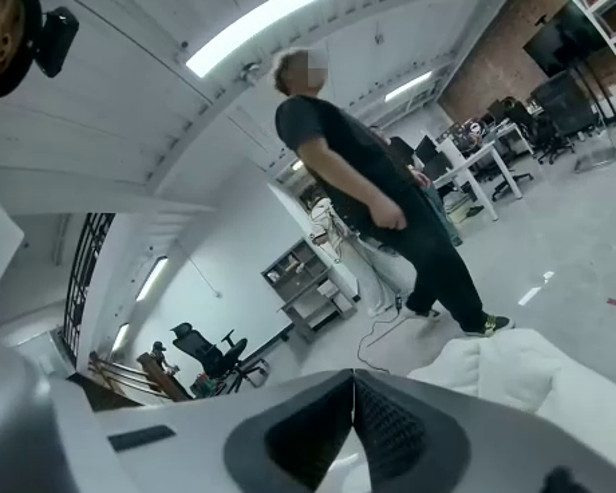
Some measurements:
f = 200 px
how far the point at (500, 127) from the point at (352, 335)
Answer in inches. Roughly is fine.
My estimate is 196 in.
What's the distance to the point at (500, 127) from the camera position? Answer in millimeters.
About 2766 mm.
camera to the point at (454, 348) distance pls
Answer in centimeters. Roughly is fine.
That's 44 cm.
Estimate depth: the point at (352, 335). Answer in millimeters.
Somewhere near 2059 mm.
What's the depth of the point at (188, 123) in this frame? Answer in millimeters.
Somewhere near 2027 mm.
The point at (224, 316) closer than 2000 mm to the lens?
No
